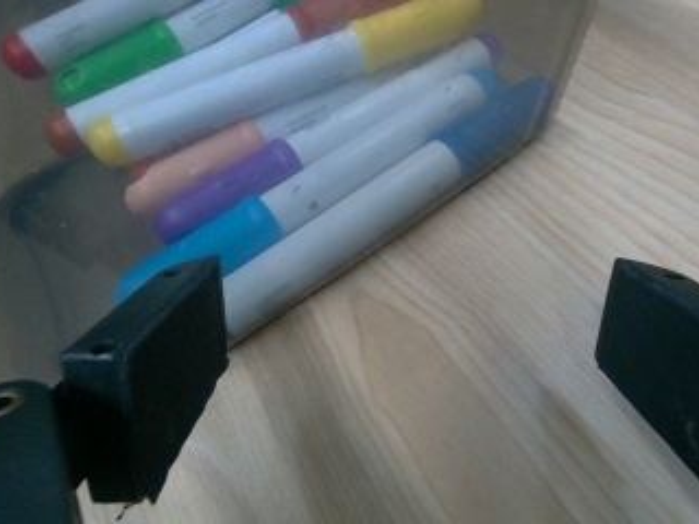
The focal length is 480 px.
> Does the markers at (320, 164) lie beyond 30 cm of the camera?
No.
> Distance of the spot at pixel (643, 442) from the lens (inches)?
4.1 in.
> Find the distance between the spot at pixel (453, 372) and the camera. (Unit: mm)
120 mm.
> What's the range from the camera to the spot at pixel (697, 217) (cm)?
13.6 cm.
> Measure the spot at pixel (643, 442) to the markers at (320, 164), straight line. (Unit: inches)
4.0 in.
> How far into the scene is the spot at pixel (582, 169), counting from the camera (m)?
0.153 m.
